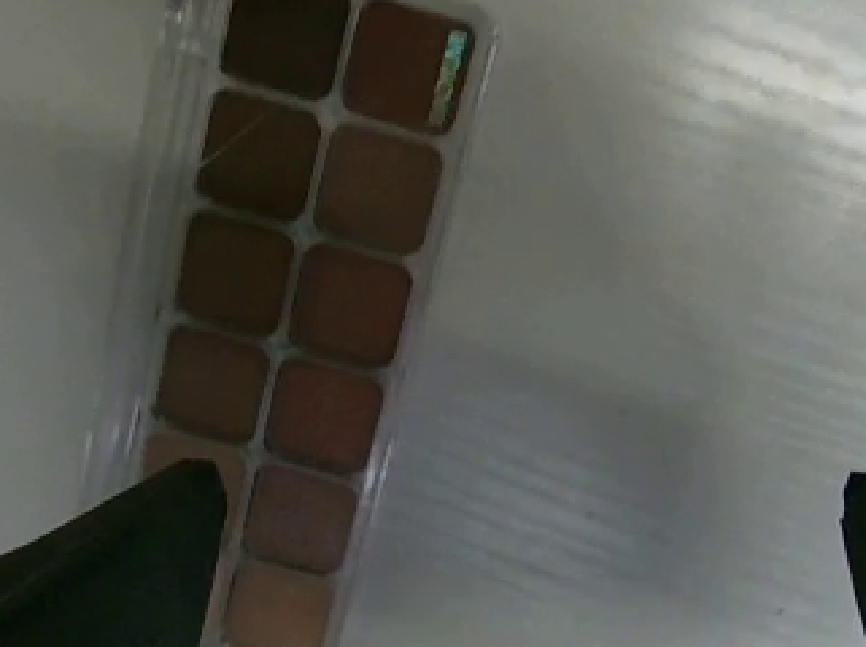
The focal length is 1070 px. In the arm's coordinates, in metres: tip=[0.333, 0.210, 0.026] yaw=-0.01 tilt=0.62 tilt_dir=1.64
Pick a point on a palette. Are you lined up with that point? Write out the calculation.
Palette: pixel (319, 87)
Going straight down, the gripper lands at: (546, 392)
Gap right in the image ~ -0.038 m
Gap up in the image ~ 0.054 m
Image right, in the arm's axes = (cos(yaw), sin(yaw)) = (cos(-0.01), sin(-0.01)) = (1.000, -0.010)
Image up, in the arm's axes = (-sin(yaw), cos(yaw)) = (0.010, 1.000)
Move = gap right * image right + gap up * image up = -0.038 * (1.000, -0.010) + 0.054 * (0.010, 1.000) = (-0.037, 0.054) m
New position = tip + move = (0.333, 0.210) + (-0.037, 0.054) = (0.296, 0.264) m
Distance to move = sqrt((-0.037)**2 + 0.054**2) = 0.065 m
Lined up (within 0.02 m)? 0.065 >= 0.02, so no
